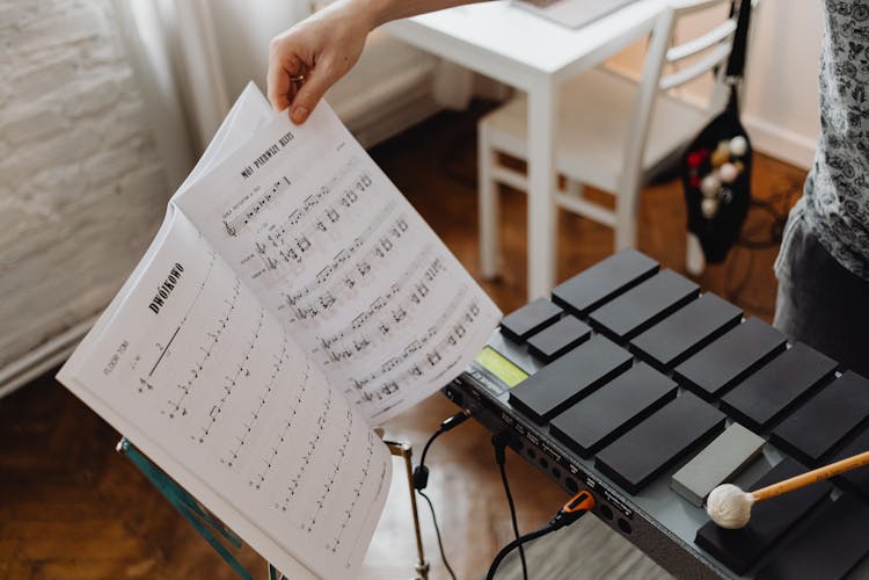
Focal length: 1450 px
distance camera to the yellow green label @ (501, 367) (m): 1.41
